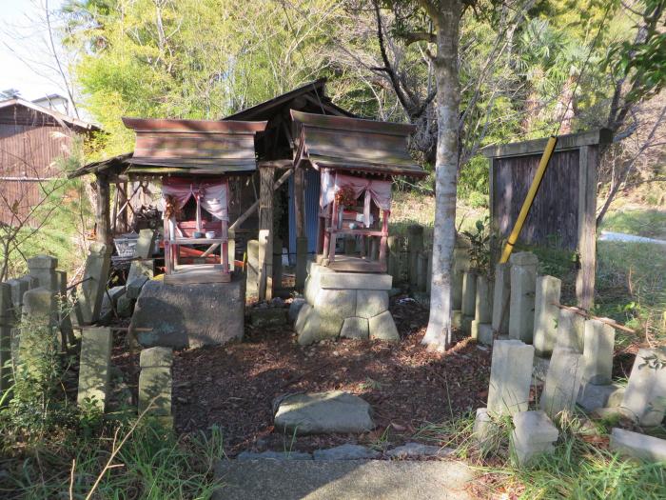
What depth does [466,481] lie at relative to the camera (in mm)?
2979

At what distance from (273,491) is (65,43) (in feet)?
69.9

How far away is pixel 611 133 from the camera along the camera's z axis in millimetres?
4953

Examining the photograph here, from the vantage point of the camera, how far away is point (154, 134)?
19.9 ft

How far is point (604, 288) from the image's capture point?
22.6 feet

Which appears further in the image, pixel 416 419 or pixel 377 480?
pixel 416 419

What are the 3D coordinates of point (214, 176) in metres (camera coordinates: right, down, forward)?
(-1.43, -0.88, 6.00)

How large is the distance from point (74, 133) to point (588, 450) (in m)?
16.0

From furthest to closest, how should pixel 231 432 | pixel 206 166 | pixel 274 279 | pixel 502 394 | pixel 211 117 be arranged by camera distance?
1. pixel 211 117
2. pixel 274 279
3. pixel 206 166
4. pixel 231 432
5. pixel 502 394

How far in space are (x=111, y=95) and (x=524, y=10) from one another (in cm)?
1273

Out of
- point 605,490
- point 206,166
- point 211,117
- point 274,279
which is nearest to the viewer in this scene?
point 605,490

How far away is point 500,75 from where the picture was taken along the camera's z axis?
10.7m

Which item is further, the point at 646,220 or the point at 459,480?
the point at 646,220

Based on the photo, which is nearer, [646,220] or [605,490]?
[605,490]

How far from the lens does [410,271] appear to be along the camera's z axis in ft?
26.9

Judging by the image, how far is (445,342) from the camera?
5492mm

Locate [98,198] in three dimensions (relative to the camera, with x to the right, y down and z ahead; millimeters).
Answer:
(-4978, -1090, 10539)

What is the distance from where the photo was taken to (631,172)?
35.8 feet

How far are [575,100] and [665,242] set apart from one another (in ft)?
14.8

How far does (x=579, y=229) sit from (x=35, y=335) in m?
4.98

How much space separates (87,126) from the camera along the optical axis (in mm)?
16844

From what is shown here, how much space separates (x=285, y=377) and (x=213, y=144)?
9.98 feet

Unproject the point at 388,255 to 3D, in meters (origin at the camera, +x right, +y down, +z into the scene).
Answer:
(0.95, 0.10, 8.48)
